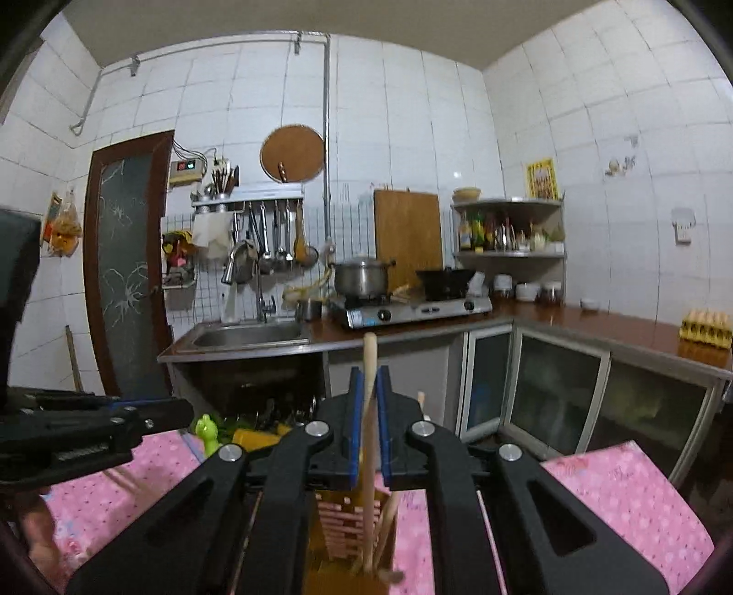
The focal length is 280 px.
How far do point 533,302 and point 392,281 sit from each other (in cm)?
90.2

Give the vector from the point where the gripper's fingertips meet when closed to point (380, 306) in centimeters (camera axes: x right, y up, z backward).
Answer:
(4.7, 1.3, -97.7)

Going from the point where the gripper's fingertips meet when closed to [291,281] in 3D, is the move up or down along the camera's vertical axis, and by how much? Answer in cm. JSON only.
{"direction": "up", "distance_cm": 13.5}

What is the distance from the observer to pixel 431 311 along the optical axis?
115.8 centimetres

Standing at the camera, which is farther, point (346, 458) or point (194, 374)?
point (194, 374)

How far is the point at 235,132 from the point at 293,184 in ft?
1.609

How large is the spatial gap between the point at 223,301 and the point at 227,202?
1.642 feet

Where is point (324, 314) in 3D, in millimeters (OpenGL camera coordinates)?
(-223, -71, -1439)

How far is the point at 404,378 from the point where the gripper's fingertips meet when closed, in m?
1.075

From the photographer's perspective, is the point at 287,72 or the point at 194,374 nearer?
the point at 194,374

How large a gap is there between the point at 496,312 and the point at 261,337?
3.629 feet

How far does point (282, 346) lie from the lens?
92.8 cm

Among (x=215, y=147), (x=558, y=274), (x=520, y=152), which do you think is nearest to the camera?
(x=215, y=147)

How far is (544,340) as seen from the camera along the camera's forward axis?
1045 millimetres

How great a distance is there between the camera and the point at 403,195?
157.9 cm

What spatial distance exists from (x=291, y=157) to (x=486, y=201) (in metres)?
1.137

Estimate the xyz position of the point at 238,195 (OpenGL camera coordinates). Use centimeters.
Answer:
(-65.0, 53.0, -124.8)

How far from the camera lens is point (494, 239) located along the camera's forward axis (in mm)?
1538

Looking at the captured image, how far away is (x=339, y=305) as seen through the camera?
1226mm

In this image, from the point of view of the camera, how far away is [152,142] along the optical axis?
108.2cm

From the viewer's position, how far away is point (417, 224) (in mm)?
1622

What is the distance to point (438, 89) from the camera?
1593mm

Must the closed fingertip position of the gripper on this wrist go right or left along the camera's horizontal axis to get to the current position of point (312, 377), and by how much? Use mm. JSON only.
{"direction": "left", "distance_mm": 216}

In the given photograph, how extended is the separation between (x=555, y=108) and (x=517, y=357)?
5.278ft

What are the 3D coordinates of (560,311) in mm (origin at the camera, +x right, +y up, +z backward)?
(1033, -57, -1255)

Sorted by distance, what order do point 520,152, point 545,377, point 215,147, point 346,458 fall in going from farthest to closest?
point 520,152, point 215,147, point 545,377, point 346,458

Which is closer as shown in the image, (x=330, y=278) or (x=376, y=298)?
(x=376, y=298)
